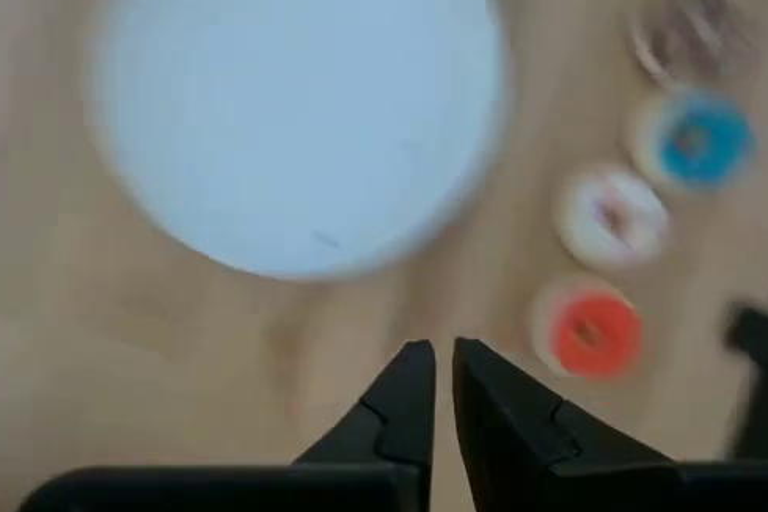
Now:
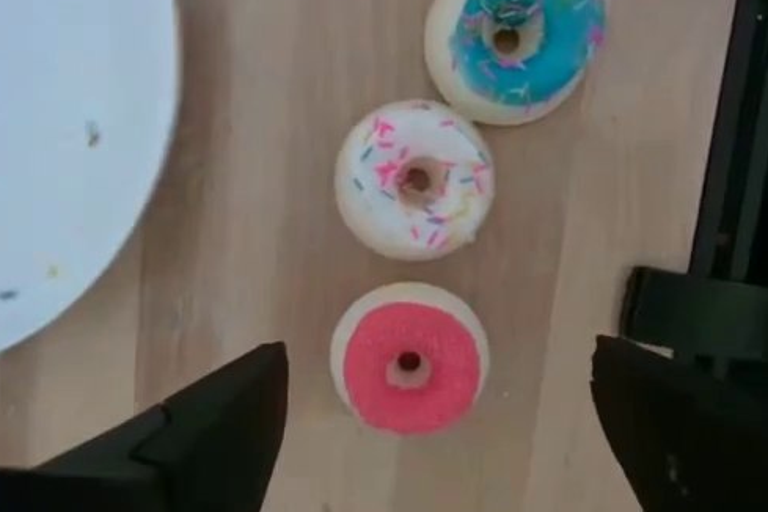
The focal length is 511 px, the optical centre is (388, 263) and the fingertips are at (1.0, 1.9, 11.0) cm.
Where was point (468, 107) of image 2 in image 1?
[656, 180]
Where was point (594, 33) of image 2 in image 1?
[746, 146]
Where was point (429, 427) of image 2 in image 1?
[601, 372]
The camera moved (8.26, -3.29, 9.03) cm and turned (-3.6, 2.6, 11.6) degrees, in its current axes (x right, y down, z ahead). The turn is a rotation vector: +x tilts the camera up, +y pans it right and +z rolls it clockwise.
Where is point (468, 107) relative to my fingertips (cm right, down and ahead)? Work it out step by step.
Match in image 1: (656, 180)
Lens distortion: small
With the camera's turn undone = (656, 180) rotated by (3.6, -2.6, -11.6) degrees = (606, 99)
Shift in x = 606 − 468 = 138 px
Pixels from centre = 606 − 388 = 218 px
Depth = (focal length × move right − pixels from centre × move ahead) ÷ shift = (511 × 8.26 − 218 × 9.03) ÷ 138 = (4220.86 − 1968.54) ÷ 138 = 2252.32 ÷ 138 = 16.3 cm
Right of the camera = (x − centre x) × depth ÷ focal length = (468 − 388) × 16.3 ÷ 511 = 2.6 cm
Down from the camera = (y − centre y) × depth ÷ focal length = (107 − 263) × 16.3 ÷ 511 = -5.0 cm
Offset = (right, down, depth) − fingertips = (2.6, -5.0, 16.3) − (1.0, 1.9, 11.0) = (1.6, -6.9, 5.3) cm
Is that point where the fingertips would close? no
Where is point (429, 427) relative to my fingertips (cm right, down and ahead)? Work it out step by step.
Match in image 1: (601, 372)
Lens distortion: small
With the camera's turn undone = (601, 372) rotated by (3.6, -2.6, -11.6) degrees = (586, 296)
Shift in x = 586 − 429 = 157 px
Pixels from centre = 586 − 388 = 198 px
Depth = (focal length × move right − pixels from centre × move ahead) ÷ shift = (511 × 8.26 − 198 × 9.03) ÷ 157 = (4220.86 − 1787.94) ÷ 157 = 2432.92 ÷ 157 = 15.5 cm
Right of the camera = (x − centre x) × depth ÷ focal length = (429 − 388) × 15.5 ÷ 511 = 1.2 cm
Down from the camera = (y − centre y) × depth ÷ focal length = (427 − 263) × 15.5 ÷ 511 = 5.0 cm
Offset = (right, down, depth) − fingertips = (1.2, 5.0, 15.5) − (1.0, 1.9, 11.0) = (0.2, 3.1, 4.5) cm
Is that point where the fingertips would close? no
